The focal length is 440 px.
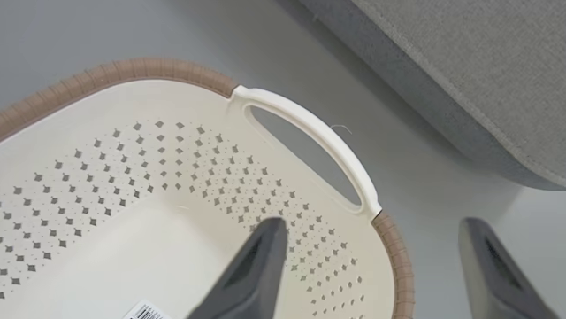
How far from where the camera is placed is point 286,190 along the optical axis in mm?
272

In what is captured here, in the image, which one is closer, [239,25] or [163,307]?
[163,307]

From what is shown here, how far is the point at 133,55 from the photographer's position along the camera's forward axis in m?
0.382

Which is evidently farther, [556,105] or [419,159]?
[419,159]

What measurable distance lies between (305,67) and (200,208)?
6.95 inches

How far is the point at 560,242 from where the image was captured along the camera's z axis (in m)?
0.417

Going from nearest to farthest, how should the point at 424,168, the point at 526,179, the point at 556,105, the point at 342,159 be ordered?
1. the point at 342,159
2. the point at 556,105
3. the point at 526,179
4. the point at 424,168

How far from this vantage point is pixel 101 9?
39.2cm

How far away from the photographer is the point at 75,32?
0.376 m

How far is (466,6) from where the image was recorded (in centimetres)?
28.7

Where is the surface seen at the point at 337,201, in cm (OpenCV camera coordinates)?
(3.1, 2.4, 24.9)

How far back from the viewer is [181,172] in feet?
1.025

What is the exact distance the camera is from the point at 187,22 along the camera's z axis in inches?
16.23

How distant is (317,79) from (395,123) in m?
0.088

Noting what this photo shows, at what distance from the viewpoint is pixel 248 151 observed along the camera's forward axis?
26.9cm

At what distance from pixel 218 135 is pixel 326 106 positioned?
0.165 meters

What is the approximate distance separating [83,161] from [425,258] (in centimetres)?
27.5

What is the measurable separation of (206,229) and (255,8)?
226 mm

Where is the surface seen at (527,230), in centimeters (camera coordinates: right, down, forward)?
(25.3, 7.2, 41.2)

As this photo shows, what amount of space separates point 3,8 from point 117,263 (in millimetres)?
214

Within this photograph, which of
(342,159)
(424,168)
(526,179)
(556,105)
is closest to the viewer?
(342,159)

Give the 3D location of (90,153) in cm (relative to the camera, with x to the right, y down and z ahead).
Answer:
(-10.5, -0.2, 26.2)

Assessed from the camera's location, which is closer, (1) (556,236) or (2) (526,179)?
(2) (526,179)
